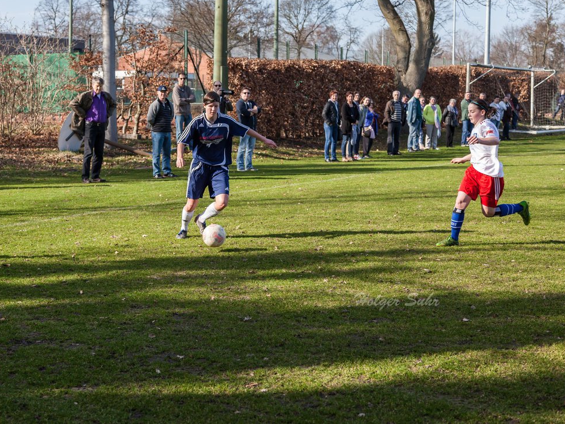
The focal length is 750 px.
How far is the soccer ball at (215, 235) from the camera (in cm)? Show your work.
Endpoints: (202, 235), (226, 235)
True size: about 26.2 cm
Apparent size = 226 - 202 = 24 px
Distance from the camera = focal length * true size / apparent size = 750 * 26.2 / 24 = 818.8 cm
